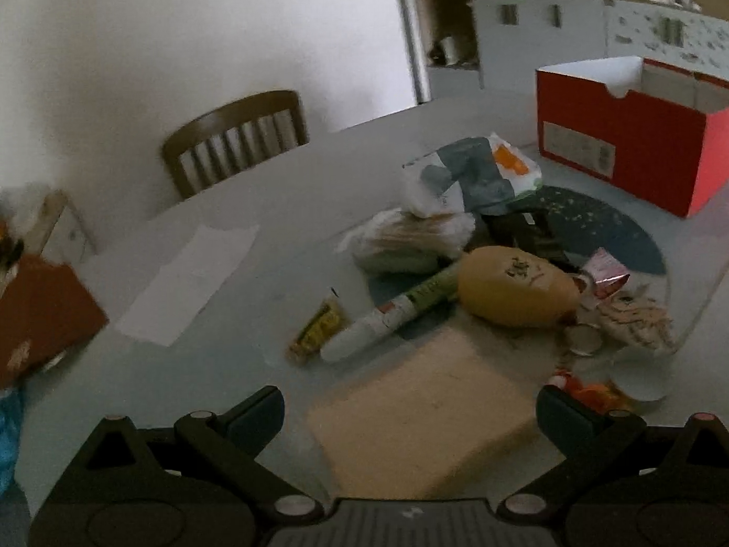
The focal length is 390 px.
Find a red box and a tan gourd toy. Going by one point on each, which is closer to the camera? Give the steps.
Red box: pixel (664, 131), depth ≈ 28.4 cm
Tan gourd toy: pixel (507, 285), depth ≈ 21.2 cm
Compare the depths: 21.2 < 28.4
Closer to the camera: tan gourd toy
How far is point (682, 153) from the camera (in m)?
0.278
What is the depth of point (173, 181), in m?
1.001
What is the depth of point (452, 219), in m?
0.280
